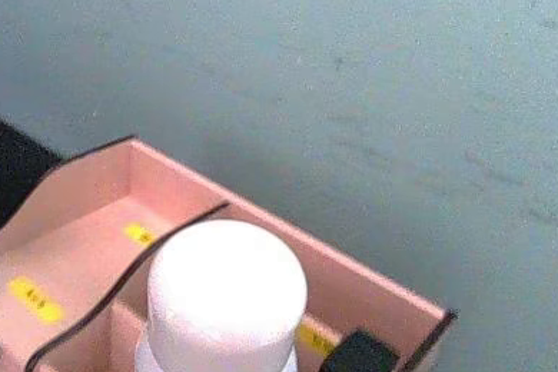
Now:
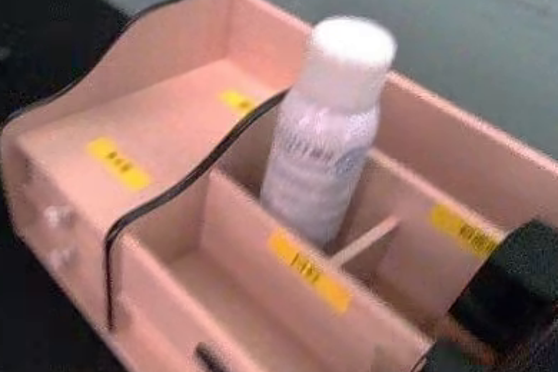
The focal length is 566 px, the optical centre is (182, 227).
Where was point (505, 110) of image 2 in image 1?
[357, 225]
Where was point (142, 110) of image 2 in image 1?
[56, 249]
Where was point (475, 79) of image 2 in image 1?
[331, 201]
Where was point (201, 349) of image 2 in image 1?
out of view
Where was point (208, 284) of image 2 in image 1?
out of view
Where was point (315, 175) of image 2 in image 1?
hidden
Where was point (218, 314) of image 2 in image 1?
out of view
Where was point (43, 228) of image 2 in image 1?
out of view
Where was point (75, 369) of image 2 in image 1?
out of view
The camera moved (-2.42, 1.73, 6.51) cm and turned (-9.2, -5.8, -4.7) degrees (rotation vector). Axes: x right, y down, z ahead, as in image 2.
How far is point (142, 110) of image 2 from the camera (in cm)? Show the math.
Match in image 1: (56, 249)
Lens distortion: small
With the camera's turn undone = (56, 249) rotated by (9.2, 5.8, 4.7) degrees = (117, 150)
Disparity in y = 150 - 110 = 40 px
Pixels from centre = 150 - 227 = -77 px
Depth = (focal length · move down - pixels from centre · move ahead) / disparity = (566 · 1.73 - (-77) · 6.51) / 40 = (979.18 - (-501.27)) / 40 = 1480.45 / 40 = 37.0 cm
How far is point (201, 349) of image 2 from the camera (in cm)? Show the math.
Match in image 1: out of view, so can't triangulate
Depth by eye ≈ 25.8 cm
